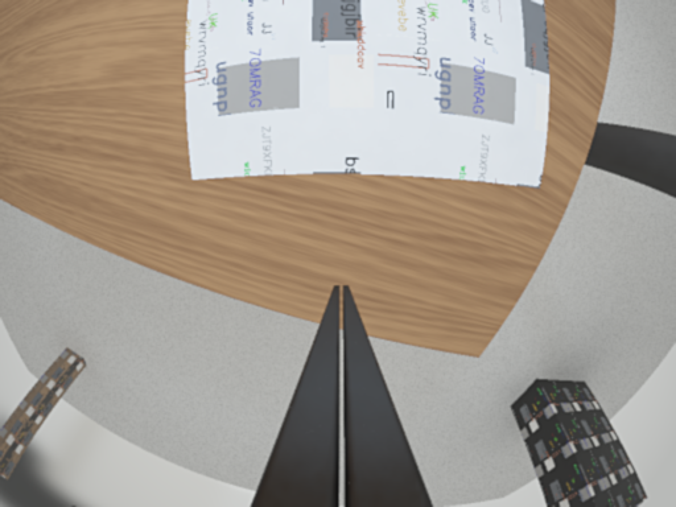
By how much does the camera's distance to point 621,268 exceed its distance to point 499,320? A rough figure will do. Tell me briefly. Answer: About 932 millimeters.
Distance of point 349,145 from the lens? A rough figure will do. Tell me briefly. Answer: 196 millimeters, roughly.
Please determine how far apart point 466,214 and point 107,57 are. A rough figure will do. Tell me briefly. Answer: I'd say 362 millimeters.
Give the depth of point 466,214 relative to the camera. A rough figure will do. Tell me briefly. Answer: Close to 213 millimeters.
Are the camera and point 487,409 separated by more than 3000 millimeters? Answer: No.
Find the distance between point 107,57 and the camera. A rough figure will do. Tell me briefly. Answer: Roughly 158 millimeters from the viewpoint.
